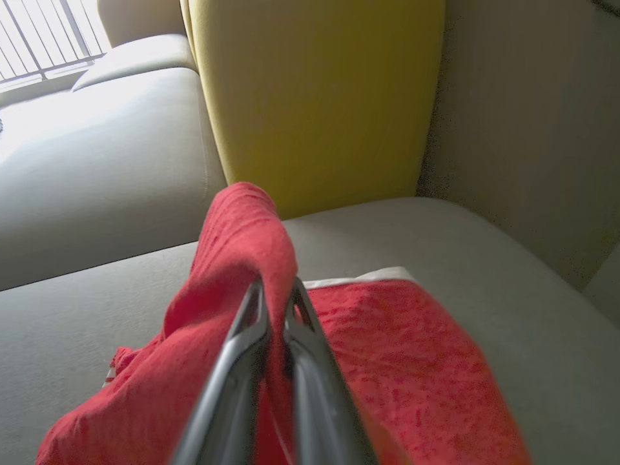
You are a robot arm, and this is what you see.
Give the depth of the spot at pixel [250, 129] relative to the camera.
0.419 meters.
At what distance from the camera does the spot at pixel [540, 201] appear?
0.387 meters.
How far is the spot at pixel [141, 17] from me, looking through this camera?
1.966 meters.
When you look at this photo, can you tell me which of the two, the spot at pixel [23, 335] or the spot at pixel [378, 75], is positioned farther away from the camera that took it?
The spot at pixel [378, 75].
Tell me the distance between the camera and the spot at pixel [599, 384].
0.217 meters.
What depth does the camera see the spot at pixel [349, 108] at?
0.418 meters.
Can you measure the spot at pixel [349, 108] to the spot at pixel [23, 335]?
0.439 meters.
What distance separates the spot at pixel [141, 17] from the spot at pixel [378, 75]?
2.320 meters.
